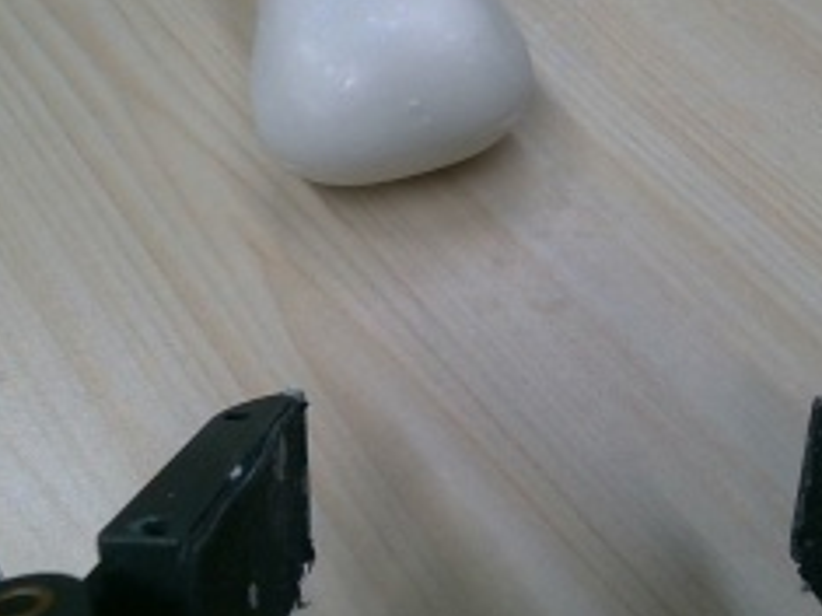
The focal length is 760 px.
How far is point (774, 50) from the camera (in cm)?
16.5
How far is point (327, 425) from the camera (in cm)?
13.6
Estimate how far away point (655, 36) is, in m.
0.167
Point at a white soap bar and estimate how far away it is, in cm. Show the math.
Pixel: (393, 82)
Opposite edges: (253, 75), (529, 75)
Size in pixels = 529 - 253 = 276 px
True size ≈ 4.9 cm
Depth = focal length * true size / size in pixels = 760 * 4.9 / 276 = 13.5 cm
